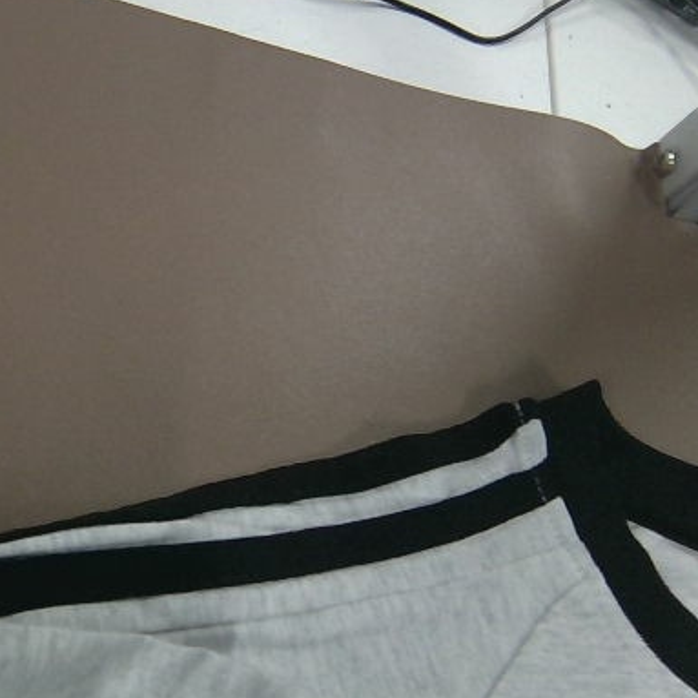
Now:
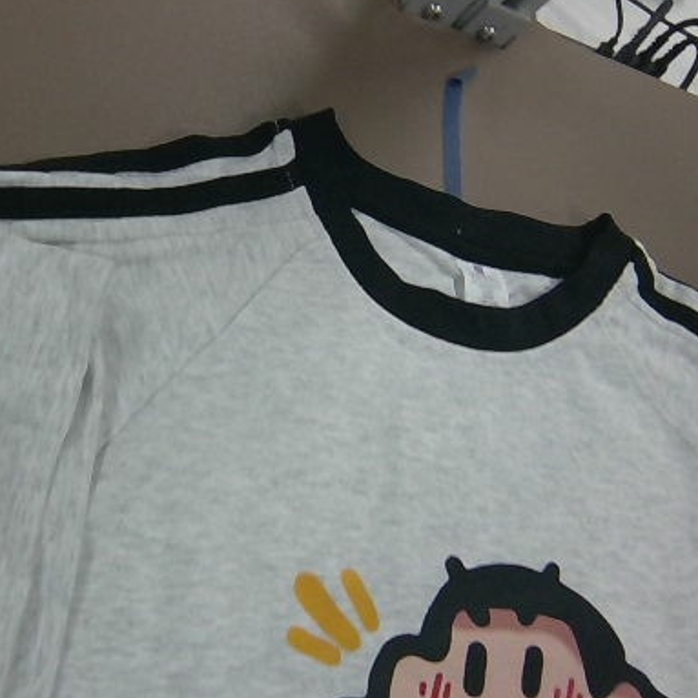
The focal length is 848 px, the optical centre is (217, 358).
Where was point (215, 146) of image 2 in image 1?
[433, 447]
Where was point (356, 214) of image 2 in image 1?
[635, 530]
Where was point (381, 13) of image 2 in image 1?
[642, 223]
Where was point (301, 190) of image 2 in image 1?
[557, 503]
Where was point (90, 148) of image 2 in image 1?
[258, 467]
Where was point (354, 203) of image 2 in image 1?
[631, 514]
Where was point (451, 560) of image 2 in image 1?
out of view
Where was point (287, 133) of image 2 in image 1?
[535, 424]
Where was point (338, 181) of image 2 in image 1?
[607, 484]
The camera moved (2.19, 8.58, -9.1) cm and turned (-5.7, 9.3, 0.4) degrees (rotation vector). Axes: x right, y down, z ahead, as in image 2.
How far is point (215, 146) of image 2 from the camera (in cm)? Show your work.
In image 1: (433, 447)
Lens distortion: small
With the camera's turn undone = (433, 447) rotated by (5.7, -9.3, -0.4) degrees = (290, 360)
Shift in y = 360 − 146 = 214 px
Pixels from centre = 360 − 358 = 2 px
Depth = (focal length × move down − pixels from centre × move ahead) / shift = (848 × 8.58 − 2 × (-9.1)) / 214 = (7275.84 − (-18.2)) / 214 = 7294.04 / 214 = 34.1 cm
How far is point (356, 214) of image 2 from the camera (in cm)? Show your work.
In image 1: (635, 530)
Lens distortion: small
With the camera's turn undone = (635, 530) rotated by (5.7, -9.3, -0.4) degrees = (471, 433)
Shift in y = 433 − 214 = 219 px
Pixels from centre = 433 − 358 = 75 px
Depth = (focal length × move down − pixels from centre × move ahead) / shift = (848 × 8.58 − 75 × (-9.1)) / 219 = (7275.84 − (-682.5)) / 219 = 7958.34 / 219 = 36.3 cm
